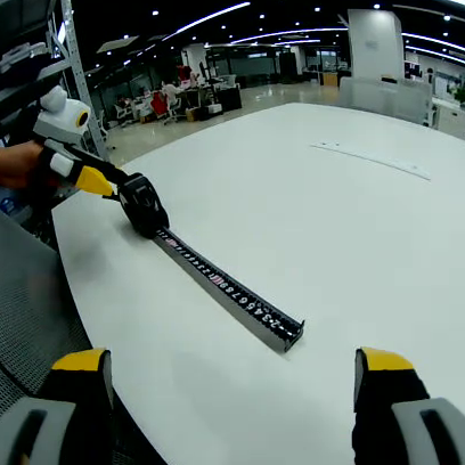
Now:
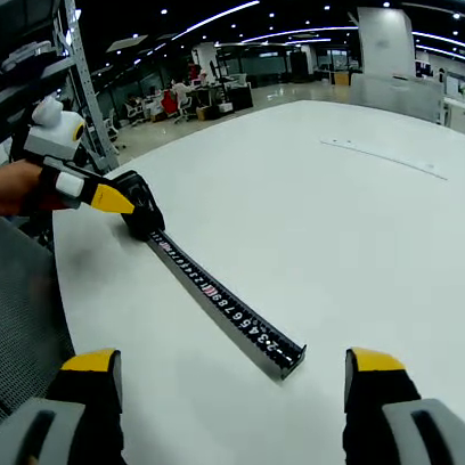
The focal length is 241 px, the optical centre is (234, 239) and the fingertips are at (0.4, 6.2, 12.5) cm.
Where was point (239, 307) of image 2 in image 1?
[245, 292]
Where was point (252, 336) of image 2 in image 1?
[257, 316]
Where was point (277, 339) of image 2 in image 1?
[279, 317]
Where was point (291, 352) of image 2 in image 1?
[292, 328]
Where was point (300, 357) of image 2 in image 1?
[299, 331]
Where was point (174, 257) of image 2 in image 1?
[181, 251]
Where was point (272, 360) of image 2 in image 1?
[276, 335]
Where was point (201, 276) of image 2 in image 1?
[207, 267]
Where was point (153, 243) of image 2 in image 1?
[159, 240]
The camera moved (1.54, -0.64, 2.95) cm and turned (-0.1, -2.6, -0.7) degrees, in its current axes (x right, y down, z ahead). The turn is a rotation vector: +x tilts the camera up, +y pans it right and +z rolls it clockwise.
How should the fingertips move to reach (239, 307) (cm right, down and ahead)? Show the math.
In image 1: (245, 292)
Lens distortion: small
Without the rotation = (245, 292) rotated by (0.1, 2.6, 0.7) degrees = (255, 292)
Parallax in x = 255 - 239 = 16 px
Pixels from centre = 255 - 234 = 21 px
Depth = (focal length * move right - pixels from centre * move ahead) / parallax = (241 * 1.54 - 21 * 2.95) / 16 = (371.14 - 61.95) / 16 = 309.19 / 16 = 19.3 cm
Right of the camera = (x - centre x) * depth / focal length = (239 - 234) * 19.3 / 241 = 0.4 cm
Down from the camera = (y - centre y) * depth / focal length = (307 - 239) * 19.3 / 241 = 5.4 cm
Offset = (right, down, depth) - fingertips = (0.4, 5.4, 19.3) - (0.4, 6.2, 12.5) = (0.0, -0.8, 6.8) cm
Between the fingers? no
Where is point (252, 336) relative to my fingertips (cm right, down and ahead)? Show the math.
In image 1: (257, 316)
Lens distortion: too large to triangulate
Depth by eye: about 17.4 cm
Right of the camera: about 1.4 cm
Down from the camera: about 7.4 cm
Offset = (right, down, depth) - fingertips = (1.4, 7.4, 17.4) - (0.4, 6.2, 12.5) = (1.0, 1.2, 4.9) cm
Between the fingers? no
